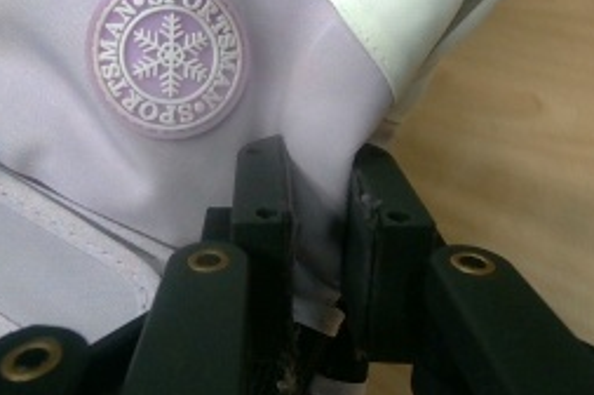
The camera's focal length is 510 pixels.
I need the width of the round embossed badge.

Measured across, the round embossed badge comes to 2.8 cm.

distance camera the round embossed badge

The camera's distance to the round embossed badge comes out to 9.2 cm.

